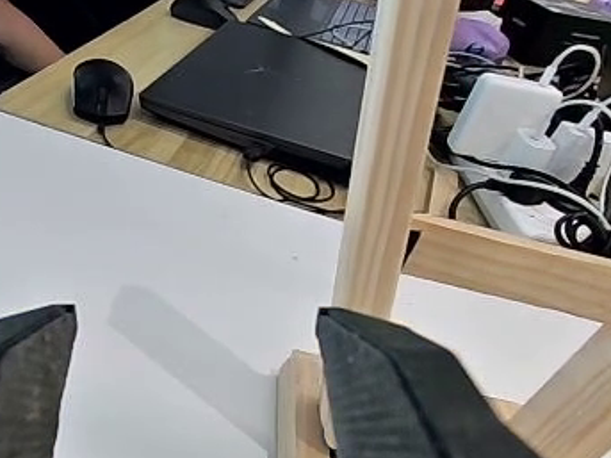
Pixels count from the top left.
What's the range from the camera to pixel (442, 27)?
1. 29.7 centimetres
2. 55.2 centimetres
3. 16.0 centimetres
3

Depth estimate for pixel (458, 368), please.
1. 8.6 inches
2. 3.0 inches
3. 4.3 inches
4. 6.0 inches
2

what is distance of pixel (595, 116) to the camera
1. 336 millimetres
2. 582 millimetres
2

